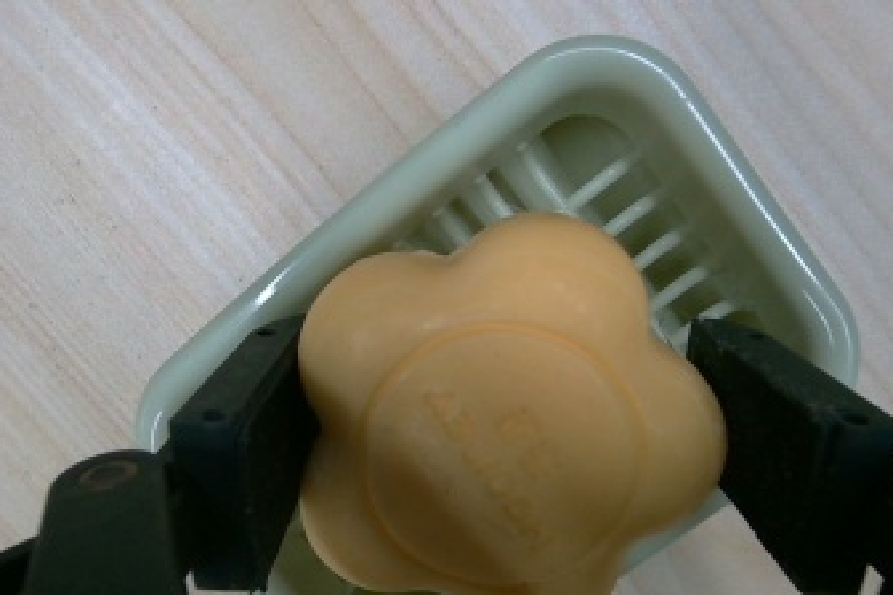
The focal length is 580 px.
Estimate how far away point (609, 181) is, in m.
0.114
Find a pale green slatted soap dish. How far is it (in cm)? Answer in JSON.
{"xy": [591, 139], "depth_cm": 11.2}
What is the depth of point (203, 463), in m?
0.067
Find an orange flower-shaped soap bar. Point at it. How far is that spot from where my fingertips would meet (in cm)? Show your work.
Where the fingertips would meet: pixel (496, 352), depth ≈ 11.2 cm
Orange flower-shaped soap bar: pixel (519, 444), depth ≈ 7.2 cm
Forward = object depth − fingertip depth = 7.2 − 11.2 = -4.0 cm
Right of the fingertips ≈ 0.0 cm
Down from the fingertips ≈ 0.9 cm
Total distance = √(forward² + right² + down²) = √((-4.0)² + 0.0² + 0.9²) = 4.1 cm
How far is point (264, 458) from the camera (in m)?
0.072
